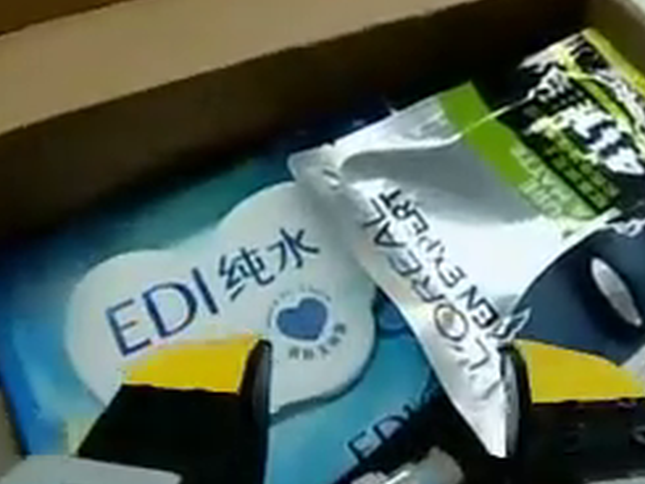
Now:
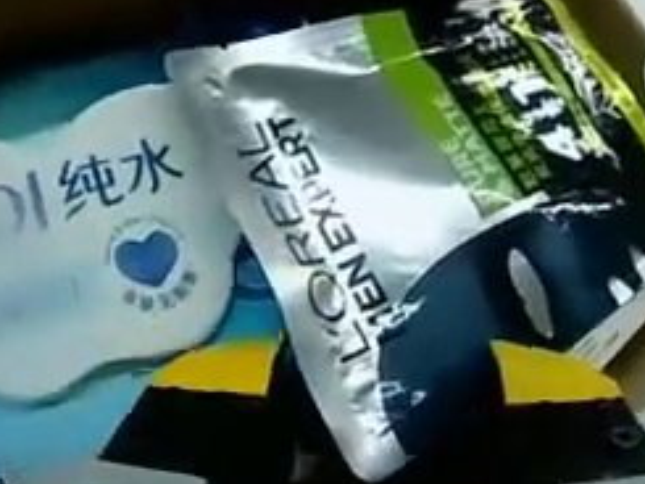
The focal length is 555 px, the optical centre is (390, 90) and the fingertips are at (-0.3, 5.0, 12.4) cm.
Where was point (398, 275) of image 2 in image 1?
[504, 296]
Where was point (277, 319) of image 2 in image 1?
[416, 348]
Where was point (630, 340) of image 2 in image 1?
out of view
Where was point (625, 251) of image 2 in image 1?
out of view
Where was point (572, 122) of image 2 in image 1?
[631, 143]
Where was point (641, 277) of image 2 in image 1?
out of view
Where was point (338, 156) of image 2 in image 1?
[441, 213]
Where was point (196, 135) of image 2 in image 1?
[324, 218]
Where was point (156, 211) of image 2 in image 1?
[304, 282]
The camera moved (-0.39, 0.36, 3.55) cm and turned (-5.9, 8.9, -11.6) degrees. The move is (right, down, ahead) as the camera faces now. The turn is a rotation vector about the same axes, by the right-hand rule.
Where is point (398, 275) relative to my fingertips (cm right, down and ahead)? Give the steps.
In image 1: (504, 296)
Lens distortion: too large to triangulate
Depth by eye ≈ 12.9 cm
Right of the camera = (x - centre x) × depth / focal length = (398 - 390) × 12.9 / 555 = 0.2 cm
Down from the camera = (y - centre y) × depth / focal length = (275 - 90) × 12.9 / 555 = 4.3 cm
From the fingertips = (right, down, depth) - fingertips = (0.2, 4.3, 12.9) - (-0.3, 5.0, 12.4) = (0.5, -0.7, 0.5) cm
Between the fingers? yes
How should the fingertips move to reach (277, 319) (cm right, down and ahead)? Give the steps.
In image 1: (416, 348)
Lens distortion: too large to triangulate
Depth by eye ≈ 13.1 cm
Right of the camera ≈ -2.9 cm
Down from the camera ≈ 5.8 cm
From the fingertips = (right, down, depth) - fingertips = (-2.9, 5.8, 13.1) - (-0.3, 5.0, 12.4) = (-2.6, 0.8, 0.7) cm
Between the fingers? maybe
